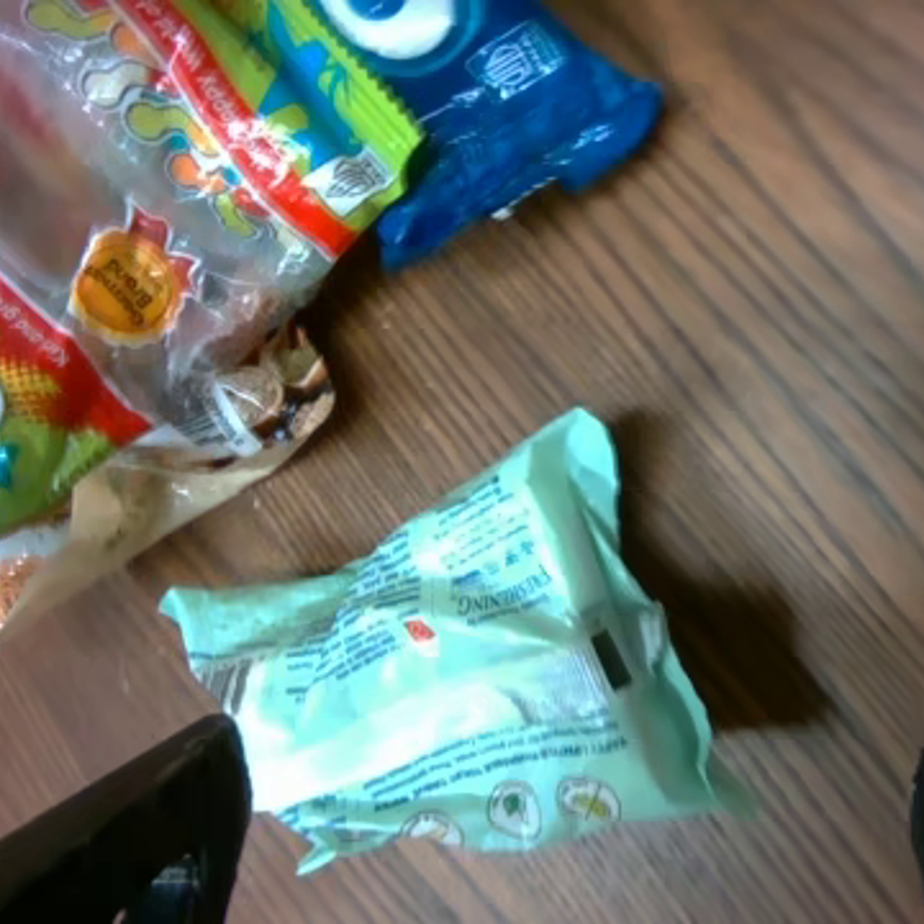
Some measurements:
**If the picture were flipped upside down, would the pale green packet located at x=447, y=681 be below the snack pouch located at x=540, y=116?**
no

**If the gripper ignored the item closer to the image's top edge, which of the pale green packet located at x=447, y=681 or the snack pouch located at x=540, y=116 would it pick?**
the pale green packet

